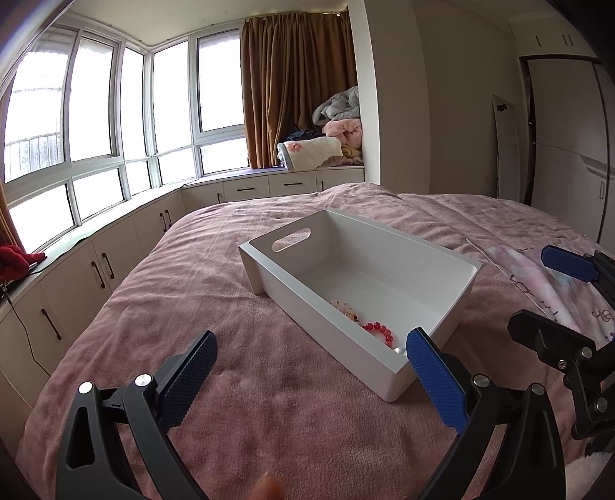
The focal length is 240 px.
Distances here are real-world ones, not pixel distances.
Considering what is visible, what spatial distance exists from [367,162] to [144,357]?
68.11 inches

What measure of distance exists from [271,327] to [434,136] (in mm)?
1736

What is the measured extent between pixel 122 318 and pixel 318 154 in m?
1.598

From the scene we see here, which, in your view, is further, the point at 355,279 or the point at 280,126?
the point at 280,126

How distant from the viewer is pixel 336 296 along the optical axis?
0.371 m

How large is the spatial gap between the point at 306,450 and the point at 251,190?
1.744 metres

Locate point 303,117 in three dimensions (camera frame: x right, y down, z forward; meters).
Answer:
(-0.056, -1.324, 1.820)

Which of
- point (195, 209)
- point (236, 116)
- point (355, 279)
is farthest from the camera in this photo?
point (236, 116)

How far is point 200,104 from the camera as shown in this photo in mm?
1792

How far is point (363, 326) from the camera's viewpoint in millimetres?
305

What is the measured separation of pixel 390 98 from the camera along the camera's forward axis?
1144 millimetres

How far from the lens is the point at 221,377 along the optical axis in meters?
0.247

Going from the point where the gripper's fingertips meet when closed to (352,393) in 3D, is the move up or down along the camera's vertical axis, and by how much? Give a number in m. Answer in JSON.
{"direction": "down", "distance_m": 0.102}

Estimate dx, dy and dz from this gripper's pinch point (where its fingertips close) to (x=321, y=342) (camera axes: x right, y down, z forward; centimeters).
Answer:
(1.4, 6.1, 15.2)

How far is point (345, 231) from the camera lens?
405mm

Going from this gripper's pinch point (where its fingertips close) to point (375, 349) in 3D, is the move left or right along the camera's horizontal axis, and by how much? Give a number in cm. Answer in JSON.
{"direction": "right", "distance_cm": 5.0}

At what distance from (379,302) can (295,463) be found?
254mm

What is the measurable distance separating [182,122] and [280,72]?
1.126 meters

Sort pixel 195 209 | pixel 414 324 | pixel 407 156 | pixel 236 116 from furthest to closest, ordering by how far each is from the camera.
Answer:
pixel 236 116 → pixel 195 209 → pixel 407 156 → pixel 414 324

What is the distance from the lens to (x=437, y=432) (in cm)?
16.1

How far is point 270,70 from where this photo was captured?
154.0 cm

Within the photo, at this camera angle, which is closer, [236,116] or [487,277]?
[487,277]

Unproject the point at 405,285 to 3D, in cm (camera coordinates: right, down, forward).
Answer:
(14.4, 3.0, 33.6)

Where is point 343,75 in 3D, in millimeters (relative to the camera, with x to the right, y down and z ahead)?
(314, -1805, 1695)

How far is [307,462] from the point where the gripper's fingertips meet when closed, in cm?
14.6

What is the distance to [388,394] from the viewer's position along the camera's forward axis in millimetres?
200

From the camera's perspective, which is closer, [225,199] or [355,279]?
[355,279]
